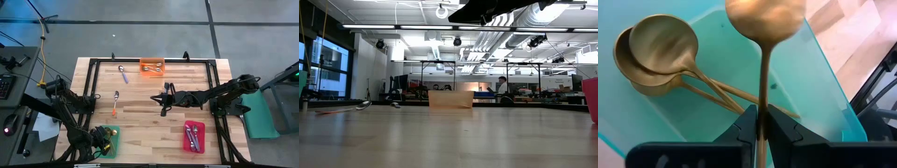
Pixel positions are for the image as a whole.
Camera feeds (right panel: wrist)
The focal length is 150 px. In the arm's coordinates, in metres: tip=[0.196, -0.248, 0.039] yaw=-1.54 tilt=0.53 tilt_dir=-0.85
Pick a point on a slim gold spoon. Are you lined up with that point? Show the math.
Slim gold spoon: pixel (764, 28)
Where the gripper would land: (740, 103)
Offset right in the image: about -0.013 m, after correcting for the viewing angle (in raw pixels, the point is right of the landing spot)
Offset up in the image: about 0.049 m
Image right, in the arm's axes = (cos(yaw), sin(yaw)) = (cos(-1.54), sin(-1.54)) = (0.031, -1.000)
Image up, in the arm's axes = (-sin(yaw), cos(yaw)) = (1.000, 0.031)
Move = offset right * image right + offset up * image up = -0.013 * (0.031, -1.000) + 0.049 * (1.000, 0.031) = (0.049, 0.015) m
Goal = tip + move = (0.196, -0.248) + (0.049, 0.015) = (0.245, -0.233) m
Distance to move = sqrt(0.049^2 + 0.015^2) = 0.051 m
Lined up (within 0.02 m)? 0.051 >= 0.02, so no
